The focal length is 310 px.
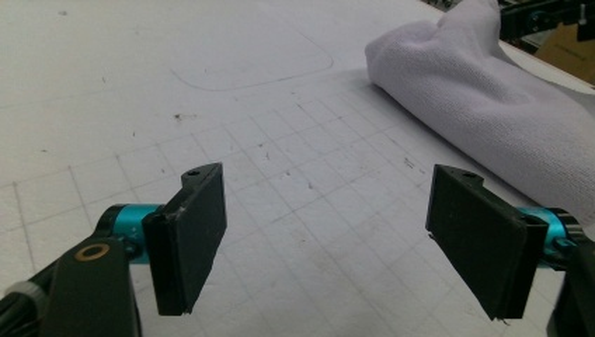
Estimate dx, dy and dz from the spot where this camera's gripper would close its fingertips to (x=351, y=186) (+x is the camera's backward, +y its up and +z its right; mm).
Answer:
(-59, -2, 21)

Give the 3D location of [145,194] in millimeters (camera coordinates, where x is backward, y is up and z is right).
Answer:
(-140, -12, -70)

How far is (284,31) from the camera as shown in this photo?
0.305 m

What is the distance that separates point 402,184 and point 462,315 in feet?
0.246

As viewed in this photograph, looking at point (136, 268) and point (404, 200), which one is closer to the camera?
point (136, 268)

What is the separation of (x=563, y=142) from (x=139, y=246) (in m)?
0.232

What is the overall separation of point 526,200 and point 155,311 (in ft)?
0.738

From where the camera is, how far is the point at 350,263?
138 mm

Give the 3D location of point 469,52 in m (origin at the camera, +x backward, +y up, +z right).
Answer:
(-0.227, 0.087, 0.129)

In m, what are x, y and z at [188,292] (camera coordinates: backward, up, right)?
(-0.071, -0.029, -0.026)

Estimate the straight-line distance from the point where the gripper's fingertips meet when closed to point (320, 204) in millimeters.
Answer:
46

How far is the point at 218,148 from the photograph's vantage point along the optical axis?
0.171 metres

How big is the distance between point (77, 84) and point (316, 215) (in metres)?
0.163

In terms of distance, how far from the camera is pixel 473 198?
7.9cm

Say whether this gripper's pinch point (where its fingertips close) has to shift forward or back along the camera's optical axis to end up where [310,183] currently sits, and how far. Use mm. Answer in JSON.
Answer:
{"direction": "forward", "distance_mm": 54}

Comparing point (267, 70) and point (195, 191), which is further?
point (267, 70)

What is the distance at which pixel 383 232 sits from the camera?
15.5 cm

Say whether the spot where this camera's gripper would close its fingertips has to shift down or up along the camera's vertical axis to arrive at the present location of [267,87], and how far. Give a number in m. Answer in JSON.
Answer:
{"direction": "up", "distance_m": 0.067}

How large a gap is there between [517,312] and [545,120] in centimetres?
17.7

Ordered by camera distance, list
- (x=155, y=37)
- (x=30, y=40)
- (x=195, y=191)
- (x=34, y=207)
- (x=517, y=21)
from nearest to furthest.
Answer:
1. (x=195, y=191)
2. (x=34, y=207)
3. (x=30, y=40)
4. (x=155, y=37)
5. (x=517, y=21)

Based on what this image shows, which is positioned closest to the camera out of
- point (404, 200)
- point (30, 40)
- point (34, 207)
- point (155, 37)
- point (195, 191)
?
point (195, 191)

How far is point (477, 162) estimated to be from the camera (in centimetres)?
21.7

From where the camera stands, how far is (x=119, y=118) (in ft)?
0.560

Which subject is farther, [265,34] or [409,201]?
[265,34]

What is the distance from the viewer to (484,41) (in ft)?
0.806

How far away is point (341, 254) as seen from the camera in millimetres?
140

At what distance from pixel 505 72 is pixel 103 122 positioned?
27.0cm
